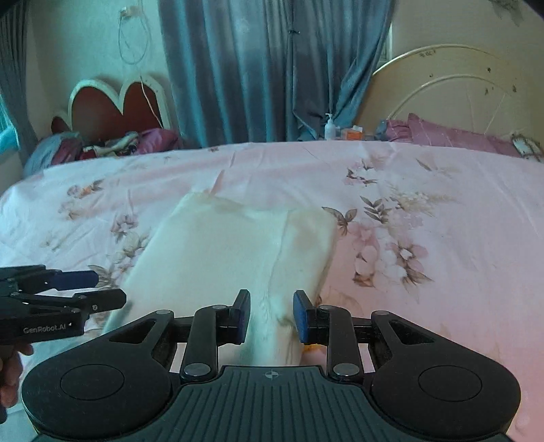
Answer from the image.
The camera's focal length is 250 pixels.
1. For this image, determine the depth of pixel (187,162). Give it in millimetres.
482 millimetres
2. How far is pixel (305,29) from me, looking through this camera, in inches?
41.9 inches
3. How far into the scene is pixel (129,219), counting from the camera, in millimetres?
367 millimetres
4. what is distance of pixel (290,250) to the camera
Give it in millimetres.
220 millimetres
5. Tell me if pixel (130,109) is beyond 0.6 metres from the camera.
yes
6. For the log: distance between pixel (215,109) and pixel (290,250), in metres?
1.536 metres
